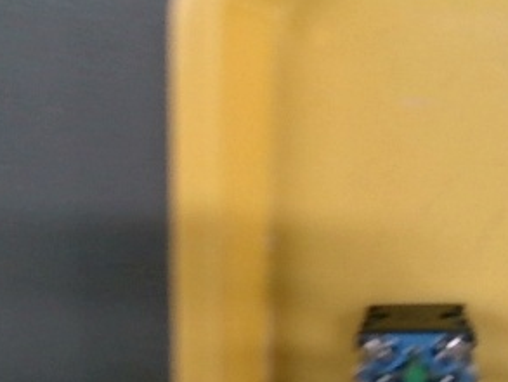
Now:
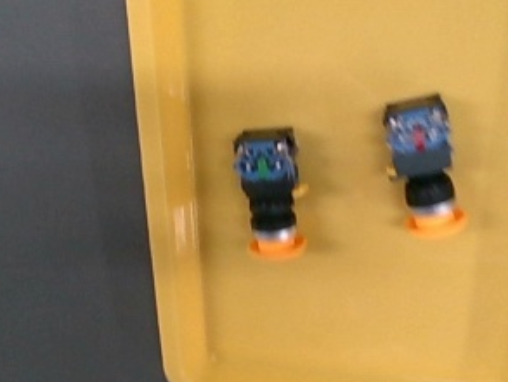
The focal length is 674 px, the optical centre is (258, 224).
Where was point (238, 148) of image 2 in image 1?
[367, 341]
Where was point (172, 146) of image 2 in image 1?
[235, 328]
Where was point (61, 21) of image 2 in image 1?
[57, 98]
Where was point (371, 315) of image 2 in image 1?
out of view
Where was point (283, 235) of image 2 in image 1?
out of view
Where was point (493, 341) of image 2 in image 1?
out of view
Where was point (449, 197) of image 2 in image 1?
out of view
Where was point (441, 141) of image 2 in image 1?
out of view
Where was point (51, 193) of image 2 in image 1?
out of view
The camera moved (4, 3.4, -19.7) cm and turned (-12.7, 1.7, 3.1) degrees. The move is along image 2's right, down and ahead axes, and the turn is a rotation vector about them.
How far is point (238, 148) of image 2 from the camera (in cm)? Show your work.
Same point in image 1: (367, 341)
Lens distortion: small
With the camera's turn undone = (367, 341) rotated by (12.7, -1.7, -3.1) degrees = (347, 185)
Parallax in x = 347 - 238 = 109 px
Pixels from centre = 347 - 258 = 89 px
Depth = (focal length * move right - pixels from centre * move ahead) / parallax = (674 * 4 - 89 * (-19.7)) / 109 = (2696 - (-1753.3)) / 109 = 4449.3 / 109 = 40.8 cm
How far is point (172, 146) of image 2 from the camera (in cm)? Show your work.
Same point in image 1: (235, 328)
Lens distortion: small
With the camera's turn undone = (235, 328) rotated by (12.7, -1.7, -3.1) degrees = (217, 179)
Parallax in x = 217 - 172 = 45 px
Pixels from centre = 217 - 258 = -41 px
Depth = (focal length * move right - pixels from centre * move ahead) / parallax = (674 * 4 - (-41) * (-19.7)) / 45 = (2696 - 807.7) / 45 = 1888.3 / 45 = 42.0 cm
